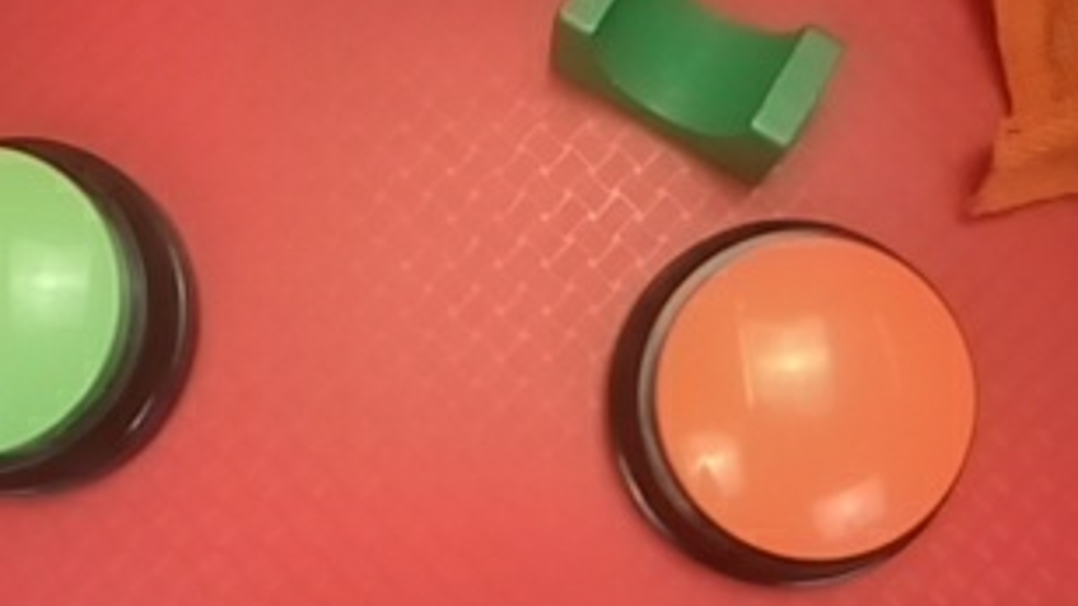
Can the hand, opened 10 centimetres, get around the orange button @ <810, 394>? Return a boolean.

True

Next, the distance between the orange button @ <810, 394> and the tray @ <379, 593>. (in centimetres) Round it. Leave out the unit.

11

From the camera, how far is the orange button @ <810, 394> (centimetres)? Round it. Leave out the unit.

25

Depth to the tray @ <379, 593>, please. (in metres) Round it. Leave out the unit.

0.28

